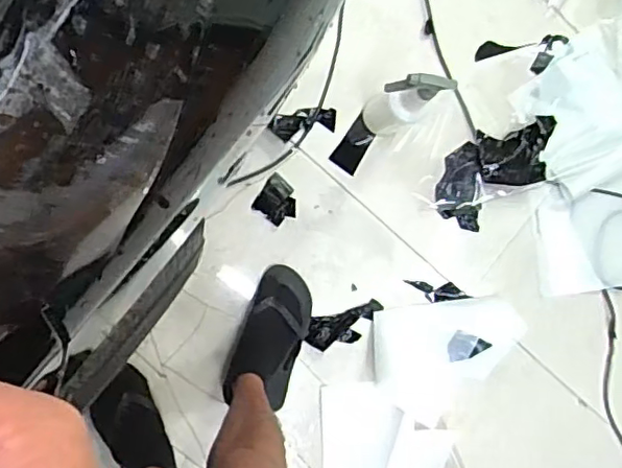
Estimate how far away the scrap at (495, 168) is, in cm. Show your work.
Edge pixels: (437, 211), (555, 120)
True size ≈ 31.4 cm
Size in pixels = √((555 - 437)² + (211 - 120)²) = 149 px
Focal length ≈ 620 px
Depth = focal length · true size / size in pixels = 620 · 31.4 / 149 = 130.7 cm
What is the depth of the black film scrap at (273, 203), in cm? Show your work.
Edge pixels: (260, 191), (295, 217)
True size ≈ 8.8 cm
Size in pixels = √((295 - 260)² + (217 - 191)²) = 44 px
Depth = focal length · true size / size in pixels = 620 · 8.8 / 44 = 124.0 cm
